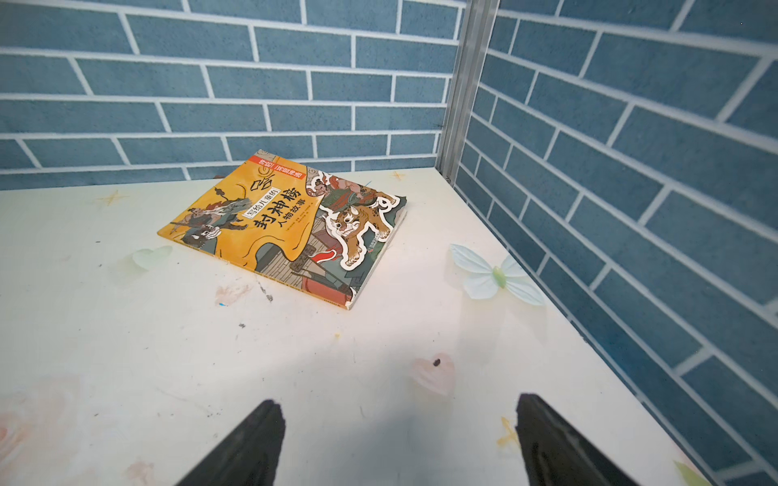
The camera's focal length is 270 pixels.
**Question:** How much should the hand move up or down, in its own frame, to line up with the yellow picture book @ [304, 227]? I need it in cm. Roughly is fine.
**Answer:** Down 3 centimetres

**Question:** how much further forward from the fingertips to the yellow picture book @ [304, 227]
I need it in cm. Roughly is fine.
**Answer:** Approx. 23 centimetres

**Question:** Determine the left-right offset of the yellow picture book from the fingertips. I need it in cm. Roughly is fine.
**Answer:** Left 11 centimetres

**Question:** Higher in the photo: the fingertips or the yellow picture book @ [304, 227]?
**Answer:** The yellow picture book @ [304, 227]

